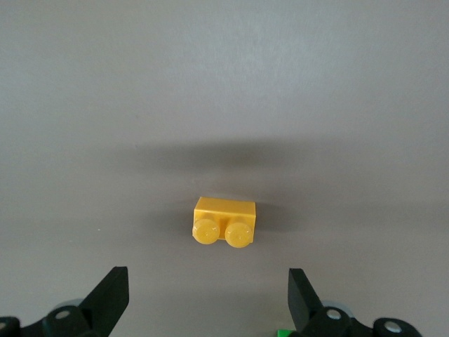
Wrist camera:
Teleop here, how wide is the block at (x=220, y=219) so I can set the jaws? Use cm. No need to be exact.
6
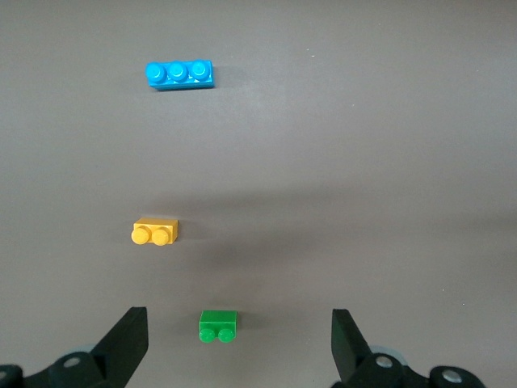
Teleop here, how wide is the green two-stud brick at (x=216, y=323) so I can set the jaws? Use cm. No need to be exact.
6
